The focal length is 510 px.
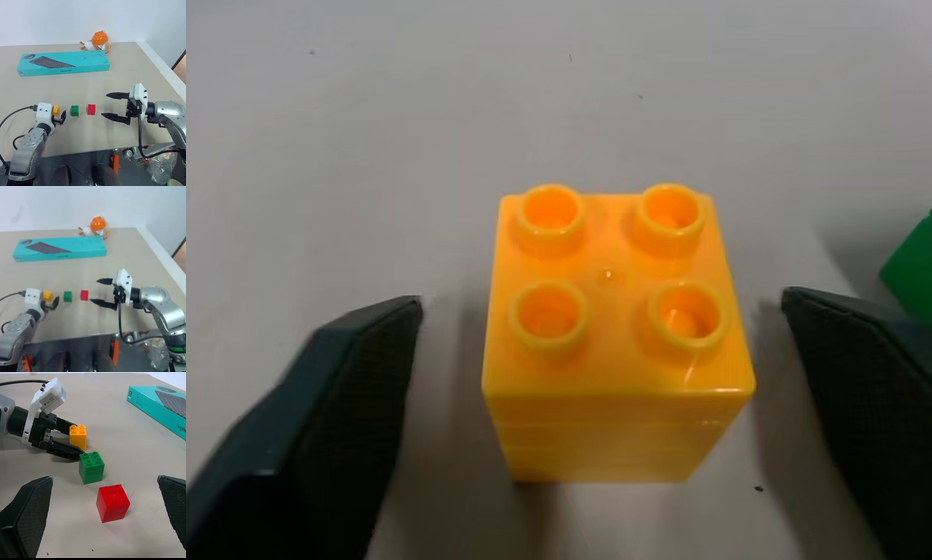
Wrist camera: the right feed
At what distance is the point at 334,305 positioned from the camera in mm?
102

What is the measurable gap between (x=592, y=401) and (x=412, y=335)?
4.5 cm

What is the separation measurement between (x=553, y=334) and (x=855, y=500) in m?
0.05

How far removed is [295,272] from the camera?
4.21 inches

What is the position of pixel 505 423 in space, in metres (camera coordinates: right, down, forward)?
(-0.007, 0.019, 0.066)

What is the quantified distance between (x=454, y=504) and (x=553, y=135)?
93mm

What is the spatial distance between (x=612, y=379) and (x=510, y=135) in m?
0.09

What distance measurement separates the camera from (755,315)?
0.10m

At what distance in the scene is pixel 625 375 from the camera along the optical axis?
0.06 m

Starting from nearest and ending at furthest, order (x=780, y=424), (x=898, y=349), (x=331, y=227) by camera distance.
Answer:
(x=898, y=349)
(x=780, y=424)
(x=331, y=227)

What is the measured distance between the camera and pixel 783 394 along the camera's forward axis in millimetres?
91

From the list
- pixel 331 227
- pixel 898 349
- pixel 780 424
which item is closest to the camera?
pixel 898 349

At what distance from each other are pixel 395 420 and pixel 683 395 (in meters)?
0.05

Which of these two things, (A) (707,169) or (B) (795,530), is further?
(A) (707,169)

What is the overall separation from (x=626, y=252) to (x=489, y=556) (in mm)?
50

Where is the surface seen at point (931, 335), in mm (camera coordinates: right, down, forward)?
(50, 8, 68)

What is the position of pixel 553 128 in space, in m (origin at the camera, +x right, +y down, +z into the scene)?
(-0.001, -0.040, 0.135)

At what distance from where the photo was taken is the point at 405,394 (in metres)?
0.09

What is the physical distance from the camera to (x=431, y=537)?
76mm

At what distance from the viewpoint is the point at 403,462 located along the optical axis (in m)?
0.08

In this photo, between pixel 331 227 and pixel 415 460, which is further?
pixel 331 227

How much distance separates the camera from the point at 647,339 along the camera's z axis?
0.06 meters

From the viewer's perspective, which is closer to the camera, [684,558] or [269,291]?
[684,558]
